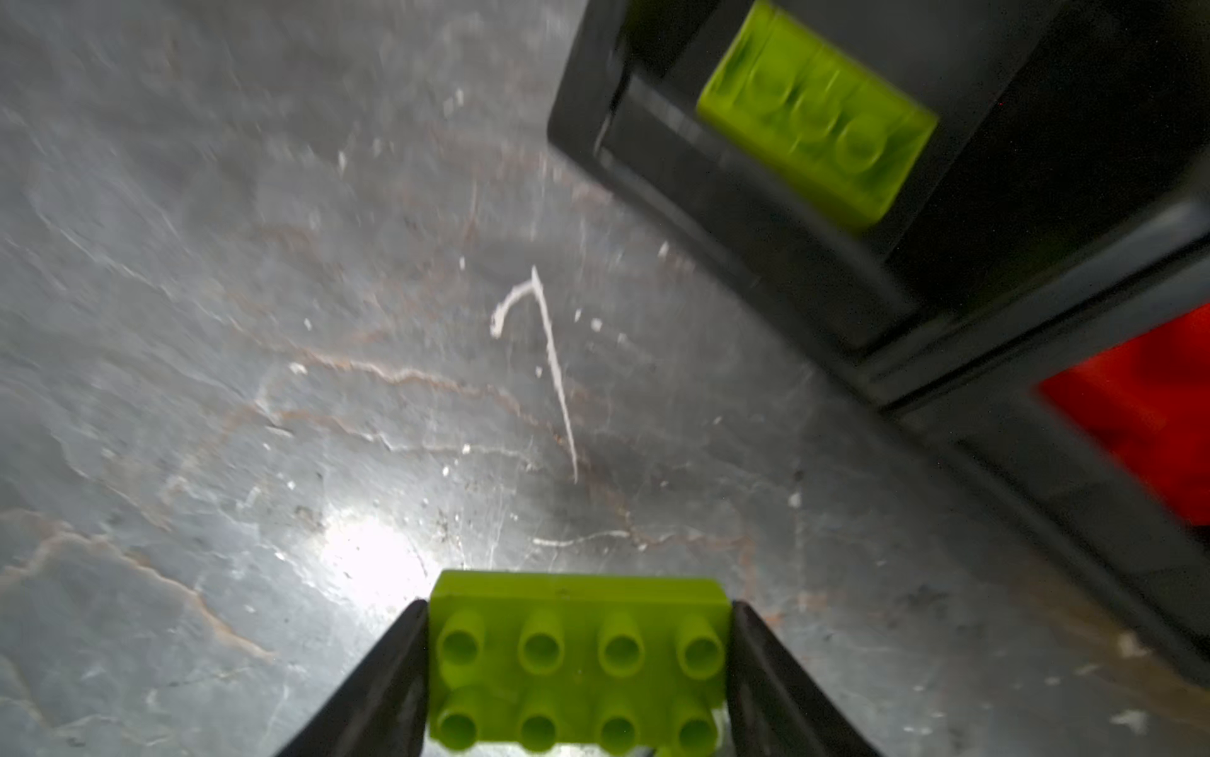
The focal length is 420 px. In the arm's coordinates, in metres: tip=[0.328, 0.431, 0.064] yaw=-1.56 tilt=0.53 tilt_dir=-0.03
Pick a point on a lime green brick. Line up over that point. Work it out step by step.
Lime green brick: at (576, 655)
Where the gripper would land: (574, 621)
Error right in the image ≈ 0.000 m
Error up in the image ≈ -0.001 m
Image right, in the arm's axes = (cos(yaw), sin(yaw)) = (cos(-1.56), sin(-1.56)) = (0.011, -1.000)
Image up, in the arm's axes = (-sin(yaw), cos(yaw)) = (1.000, 0.011)
Move = error right × image right + error up × image up = 0.000 × (0.011, -1.000) + (-0.001) × (1.000, 0.011) = (-0.001, 0.000) m
Goal = tip + move = (0.328, 0.431) + (-0.001, 0.000) = (0.327, 0.431) m
Distance to move = √((-0.001)² + 0.000²) = 0.001 m
Lined up already (within 0.02 m)? 0.001 < 0.02, so yes
